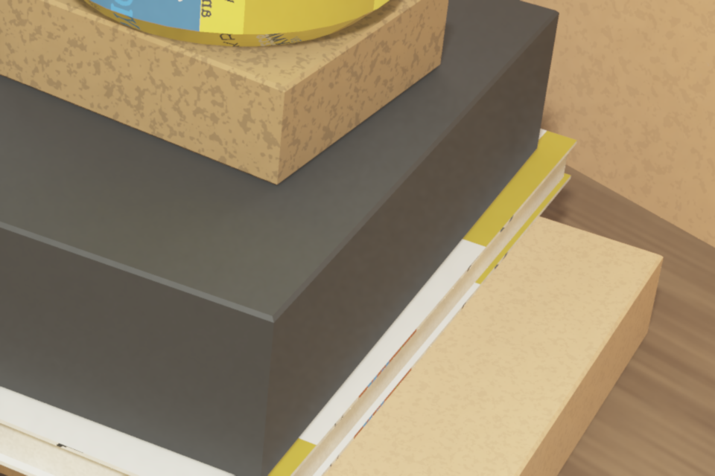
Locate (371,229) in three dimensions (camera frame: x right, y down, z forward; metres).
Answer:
(0.003, -0.002, 0.412)

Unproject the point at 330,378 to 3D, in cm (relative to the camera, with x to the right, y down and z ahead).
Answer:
(-0.6, 3.0, 41.7)

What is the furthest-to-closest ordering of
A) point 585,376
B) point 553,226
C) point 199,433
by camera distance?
point 553,226
point 585,376
point 199,433

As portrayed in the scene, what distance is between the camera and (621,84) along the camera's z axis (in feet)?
1.863

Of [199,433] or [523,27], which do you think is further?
[523,27]

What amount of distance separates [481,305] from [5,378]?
12.5cm

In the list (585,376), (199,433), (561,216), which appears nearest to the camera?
(199,433)

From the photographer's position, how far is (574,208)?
22.57 inches

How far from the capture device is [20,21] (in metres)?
0.433

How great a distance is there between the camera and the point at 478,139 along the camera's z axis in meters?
0.467

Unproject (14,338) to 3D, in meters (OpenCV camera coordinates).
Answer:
(-0.071, 0.021, 0.406)

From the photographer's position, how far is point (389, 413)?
1.446 feet

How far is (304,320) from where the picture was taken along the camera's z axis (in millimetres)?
390

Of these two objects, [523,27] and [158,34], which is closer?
[158,34]

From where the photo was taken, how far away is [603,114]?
22.71 inches

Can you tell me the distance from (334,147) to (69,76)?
61mm

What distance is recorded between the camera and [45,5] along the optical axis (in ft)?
1.399

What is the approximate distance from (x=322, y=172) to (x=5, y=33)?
0.079 metres

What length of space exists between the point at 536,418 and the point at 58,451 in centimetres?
11.0

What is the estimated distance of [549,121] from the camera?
0.594 meters

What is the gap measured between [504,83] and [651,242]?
108mm

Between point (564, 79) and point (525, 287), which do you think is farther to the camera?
point (564, 79)
